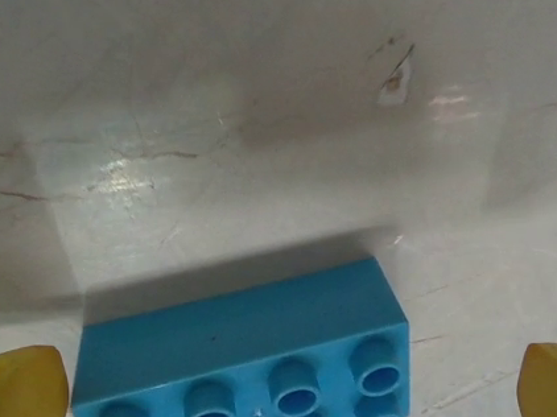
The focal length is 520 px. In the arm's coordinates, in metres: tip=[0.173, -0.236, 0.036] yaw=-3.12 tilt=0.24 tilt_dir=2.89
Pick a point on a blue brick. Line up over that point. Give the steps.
Blue brick: at (242, 367)
Going straight down, the gripper lands at: (286, 358)
Gap right in the image ≈ -0.008 m
Gap up in the image ≈ 0.000 m
Image right, in the arm's axes = (cos(yaw), sin(yaw)) = (cos(-3.12), sin(-3.12)) = (-1.000, -0.022)
Image up, in the arm's axes = (-sin(yaw), cos(yaw)) = (0.022, -1.000)
Move = gap right · image right + gap up · image up = -0.008 · (-1.000, -0.022) + 0.000 · (0.022, -1.000) = (0.008, 0.000) m
Target = tip + move = (0.173, -0.236) + (0.008, 0.000) = (0.181, -0.236) m
Distance to move = √(0.008² + 0.000²) = 0.008 m
Already lined up (within 0.02 m)? 0.008 < 0.02, so yes
